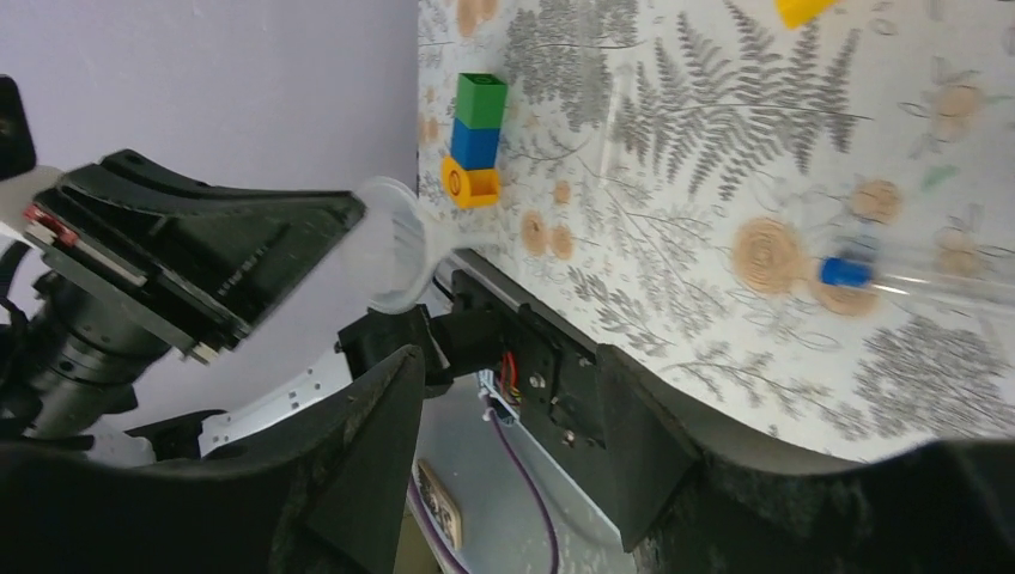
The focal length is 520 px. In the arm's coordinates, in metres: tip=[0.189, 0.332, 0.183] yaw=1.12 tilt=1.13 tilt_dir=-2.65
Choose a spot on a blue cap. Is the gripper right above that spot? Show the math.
Blue cap: pixel (844, 274)
Going straight down, the gripper lands at: (831, 275)
Offset right in the picture ≈ 0.005 m
Offset up in the picture ≈ 0.002 m
Picture right, in the arm's axes = (cos(yaw), sin(yaw)) = (cos(1.12), sin(1.12)) = (0.436, 0.900)
Picture up, in the arm's axes = (-sin(yaw), cos(yaw)) = (-0.900, 0.436)
Move = offset right * picture right + offset up * picture up = 0.005 * (0.436, 0.900) + 0.002 * (-0.900, 0.436) = (0.000, 0.005) m
Goal = tip + move = (0.189, 0.332) + (0.000, 0.005) = (0.189, 0.337) m
Distance to move = sqrt(0.000^2 + 0.005^2) = 0.005 m
Lined up (within 0.02 m)? 0.005 < 0.02, so yes
